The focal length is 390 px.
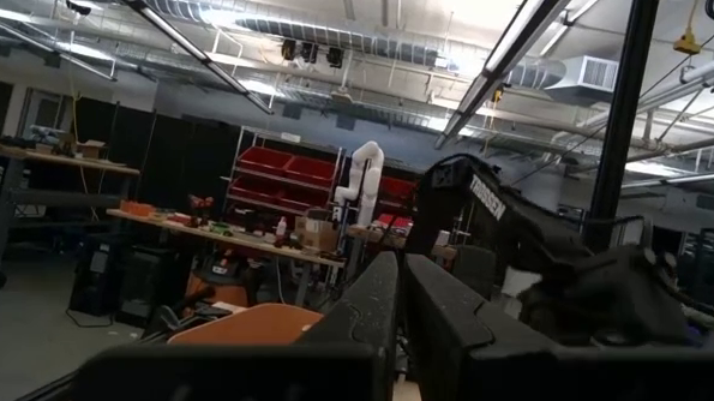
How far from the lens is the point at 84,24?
170.68 inches

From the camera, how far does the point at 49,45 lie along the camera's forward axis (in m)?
4.78

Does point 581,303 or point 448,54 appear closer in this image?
point 581,303

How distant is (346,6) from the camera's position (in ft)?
10.95

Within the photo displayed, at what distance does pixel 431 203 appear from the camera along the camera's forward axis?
0.63 m

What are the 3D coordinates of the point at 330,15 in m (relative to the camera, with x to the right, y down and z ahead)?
(-0.232, -1.641, 3.457)

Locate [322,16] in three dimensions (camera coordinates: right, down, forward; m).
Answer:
(-0.303, -1.610, 3.417)

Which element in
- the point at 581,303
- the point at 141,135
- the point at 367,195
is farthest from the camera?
the point at 141,135

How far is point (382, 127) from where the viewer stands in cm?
502.3

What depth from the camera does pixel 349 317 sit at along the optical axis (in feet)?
0.22

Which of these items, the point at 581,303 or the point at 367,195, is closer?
the point at 581,303

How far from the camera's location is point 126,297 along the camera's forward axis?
114.57 inches

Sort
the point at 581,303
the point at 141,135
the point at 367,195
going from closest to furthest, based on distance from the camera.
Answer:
the point at 581,303 < the point at 367,195 < the point at 141,135

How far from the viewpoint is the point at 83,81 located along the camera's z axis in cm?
506.6

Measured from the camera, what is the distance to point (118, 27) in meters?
4.37

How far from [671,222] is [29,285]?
21.296 feet

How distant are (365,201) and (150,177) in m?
2.74

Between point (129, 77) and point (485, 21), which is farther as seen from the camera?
point (129, 77)

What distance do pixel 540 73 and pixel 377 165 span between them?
5.117 ft

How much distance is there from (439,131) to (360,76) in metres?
1.24

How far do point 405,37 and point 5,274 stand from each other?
3.85 metres

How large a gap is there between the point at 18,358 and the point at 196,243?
4.211ft

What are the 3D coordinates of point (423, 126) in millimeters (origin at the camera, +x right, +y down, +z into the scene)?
(814, -905, 4768)
